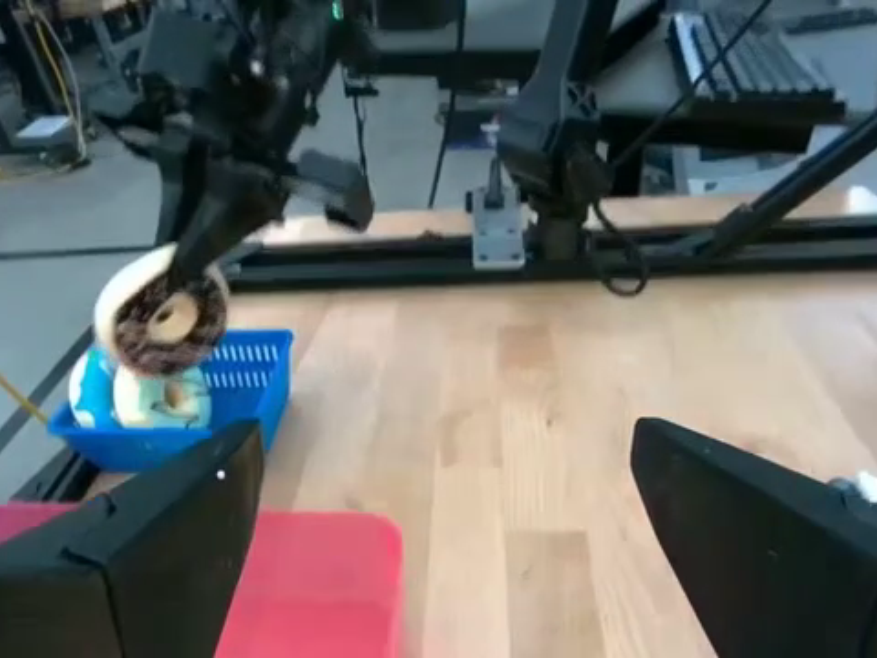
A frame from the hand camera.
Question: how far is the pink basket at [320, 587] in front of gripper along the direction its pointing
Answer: 175 millimeters

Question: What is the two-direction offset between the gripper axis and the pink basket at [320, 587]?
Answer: left 52 millimeters; down 197 millimeters

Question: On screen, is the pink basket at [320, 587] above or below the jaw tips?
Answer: below

